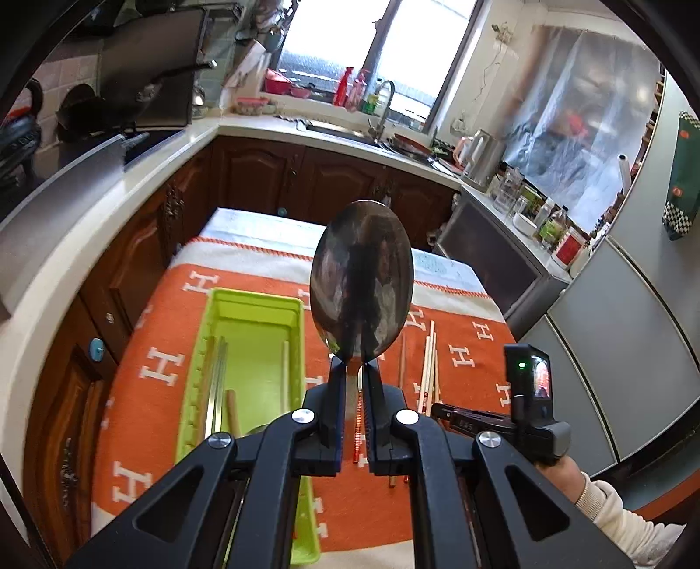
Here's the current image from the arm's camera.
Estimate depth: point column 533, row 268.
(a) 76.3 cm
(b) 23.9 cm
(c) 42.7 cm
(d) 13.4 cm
a
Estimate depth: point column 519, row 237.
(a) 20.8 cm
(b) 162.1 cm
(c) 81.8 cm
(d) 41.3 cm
c
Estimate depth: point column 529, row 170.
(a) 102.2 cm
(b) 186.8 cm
a
